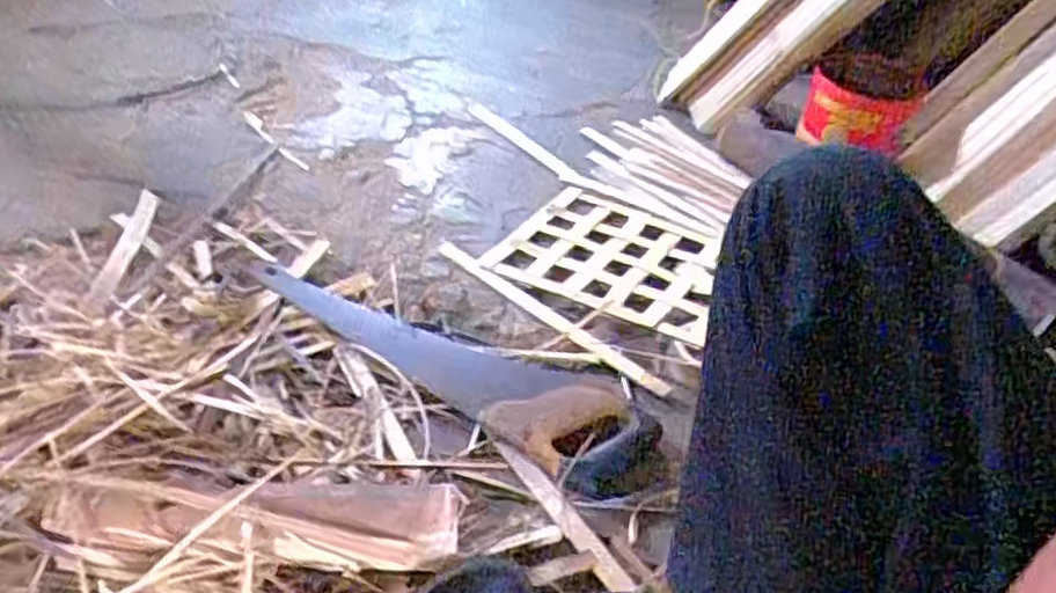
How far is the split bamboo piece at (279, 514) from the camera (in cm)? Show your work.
Edges: (44, 519), (457, 530)
Actual span ≈ 31.7 cm
Apparent span = √((457 − 44)² + (530 − 519)²) = 413 px
Focal length ≈ 790 px
Distance from the camera = focal length × actual span / apparent span = 790 × 31.7 / 413 = 60.6 cm
